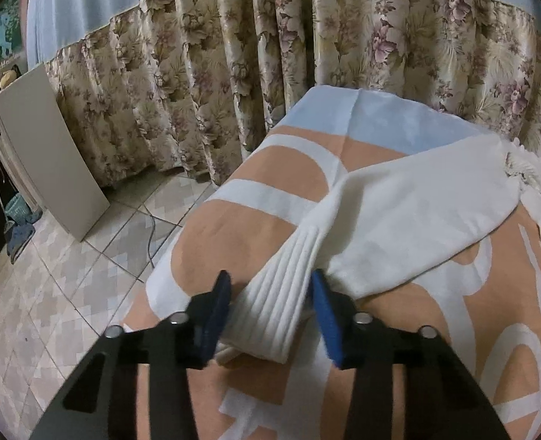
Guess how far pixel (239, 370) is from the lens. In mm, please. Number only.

100

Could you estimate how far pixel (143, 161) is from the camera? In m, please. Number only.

1.160

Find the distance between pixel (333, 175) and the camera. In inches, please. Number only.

7.7

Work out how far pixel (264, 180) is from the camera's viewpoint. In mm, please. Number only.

189

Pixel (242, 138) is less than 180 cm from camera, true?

Yes.

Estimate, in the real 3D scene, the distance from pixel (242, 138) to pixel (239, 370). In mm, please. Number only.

741

